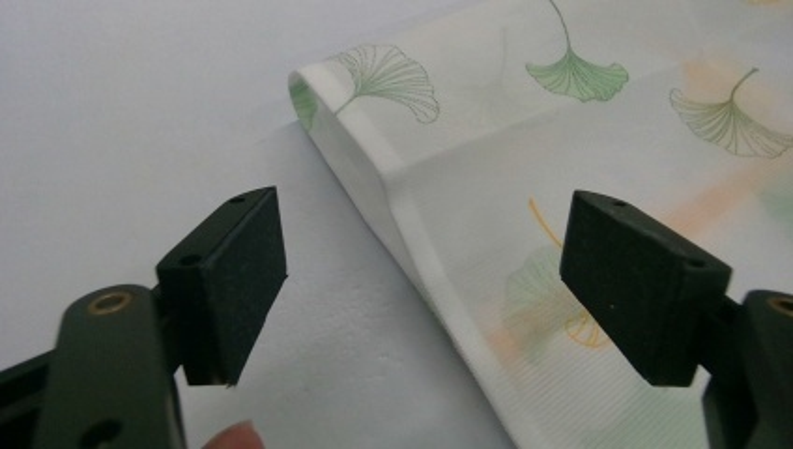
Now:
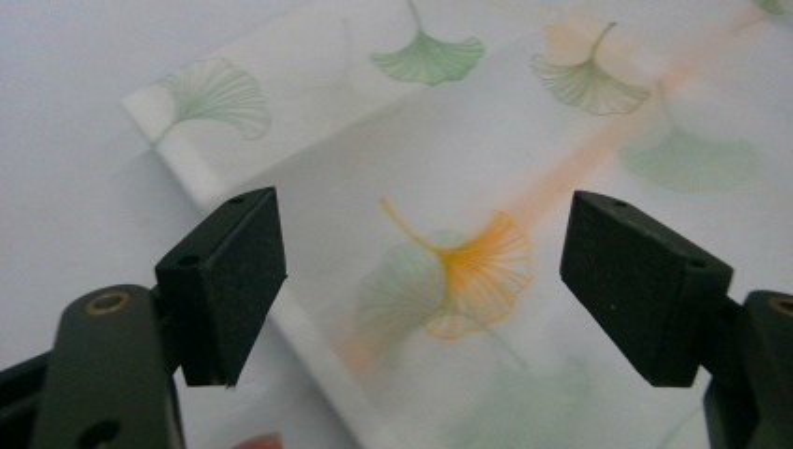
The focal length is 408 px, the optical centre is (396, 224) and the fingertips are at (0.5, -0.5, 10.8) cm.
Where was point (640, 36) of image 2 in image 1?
[784, 86]
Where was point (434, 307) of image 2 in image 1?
[577, 313]
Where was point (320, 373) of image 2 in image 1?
[472, 356]
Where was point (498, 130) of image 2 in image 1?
[640, 154]
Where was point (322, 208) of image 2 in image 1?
[478, 201]
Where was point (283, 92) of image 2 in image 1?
[445, 86]
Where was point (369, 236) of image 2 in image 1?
[517, 234]
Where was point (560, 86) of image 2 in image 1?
[698, 122]
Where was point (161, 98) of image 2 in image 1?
[339, 73]
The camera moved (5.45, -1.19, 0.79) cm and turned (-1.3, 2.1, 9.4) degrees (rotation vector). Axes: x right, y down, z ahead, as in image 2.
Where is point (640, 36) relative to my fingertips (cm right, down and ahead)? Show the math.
Same point in image 1: (784, 86)
Lens distortion: small
With the camera's turn undone = (784, 86) rotated by (1.3, -2.1, -9.4) degrees = (733, 21)
Shift in x = 733 - 640 = 93 px
Pixels from centre = 733 - 396 = 337 px
Depth = (focal length * move right - pixels from centre * move ahead) / shift = (408 * 5.45 - 337 * 0.79) / 93 = (2223.6 - 266.23) / 93 = 1957.37 / 93 = 21.0 cm
Right of the camera ~ 12.7 cm
Down from the camera ~ -9.8 cm
From the fingertips = (right, down, depth) - fingertips = (12.7, -9.8, 21.0) - (0.5, -0.5, 10.8) = (12.2, -9.3, 10.2) cm
Between the fingers? no
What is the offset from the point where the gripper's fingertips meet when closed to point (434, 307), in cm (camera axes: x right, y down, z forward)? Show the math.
Same point in image 1: (577, 313)
Lens distortion: small
With the camera's turn undone = (577, 313) rotated by (1.3, -2.1, -9.4) degrees = (570, 273)
Shift in x = 570 - 434 = 136 px
Pixels from centre = 570 - 396 = 174 px
Depth = (focal length * move right - pixels from centre * move ahead) / shift = (408 * 5.45 - 174 * 0.79) / 136 = (2223.6 - 137.46) / 136 = 2086.14 / 136 = 15.3 cm
Right of the camera = (x - centre x) * depth / focal length = (434 - 396) * 15.3 / 408 = 1.4 cm
Down from the camera = (y - centre y) * depth / focal length = (307 - 224) * 15.3 / 408 = 3.1 cm
From the fingertips = (right, down, depth) - fingertips = (1.4, 3.1, 15.3) - (0.5, -0.5, 10.8) = (0.9, 3.6, 4.5) cm
Between the fingers? no
